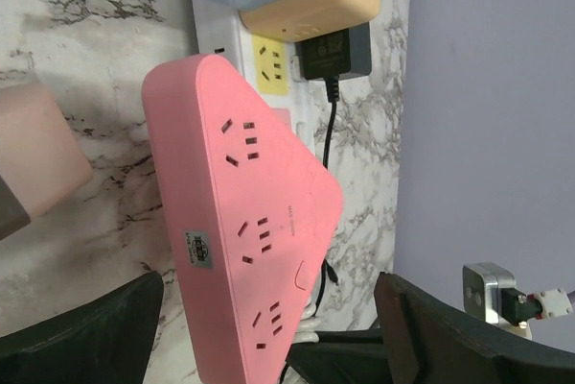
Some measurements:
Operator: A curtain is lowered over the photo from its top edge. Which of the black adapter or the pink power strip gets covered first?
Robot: the black adapter
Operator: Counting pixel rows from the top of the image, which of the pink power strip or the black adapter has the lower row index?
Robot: the black adapter
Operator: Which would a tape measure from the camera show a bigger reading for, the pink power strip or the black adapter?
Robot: the black adapter
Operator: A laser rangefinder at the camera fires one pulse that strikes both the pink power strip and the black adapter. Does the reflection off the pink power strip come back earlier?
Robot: yes
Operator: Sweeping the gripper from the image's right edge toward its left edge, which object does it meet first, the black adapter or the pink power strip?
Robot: the black adapter
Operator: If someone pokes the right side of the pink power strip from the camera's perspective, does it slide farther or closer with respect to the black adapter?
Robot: farther
